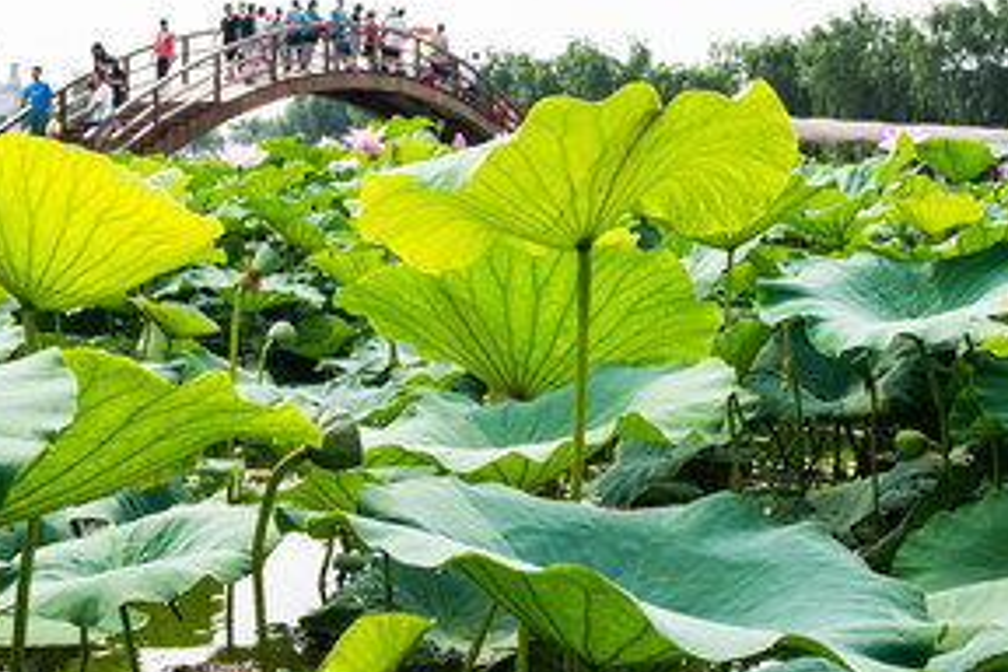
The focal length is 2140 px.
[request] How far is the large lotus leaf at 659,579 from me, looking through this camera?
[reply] Roughly 1.86 m.
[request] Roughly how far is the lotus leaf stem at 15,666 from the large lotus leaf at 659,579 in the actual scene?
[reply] Roughly 0.57 m.
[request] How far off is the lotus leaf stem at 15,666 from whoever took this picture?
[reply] Roughly 1.89 m.
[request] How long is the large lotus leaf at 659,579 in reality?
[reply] Roughly 0.51 m.
